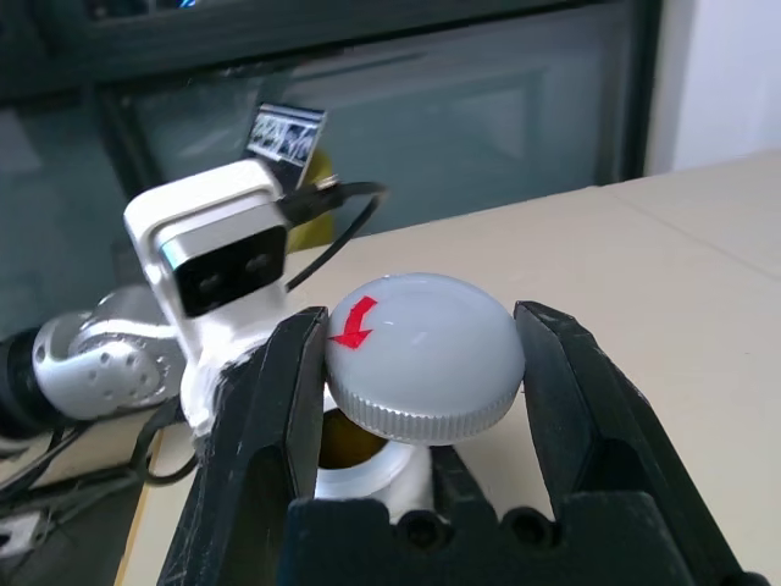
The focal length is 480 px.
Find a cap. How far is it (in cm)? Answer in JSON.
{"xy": [424, 353], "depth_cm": 11.5}
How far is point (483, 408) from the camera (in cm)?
10.8
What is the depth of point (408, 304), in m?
0.127
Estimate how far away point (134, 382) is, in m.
0.229
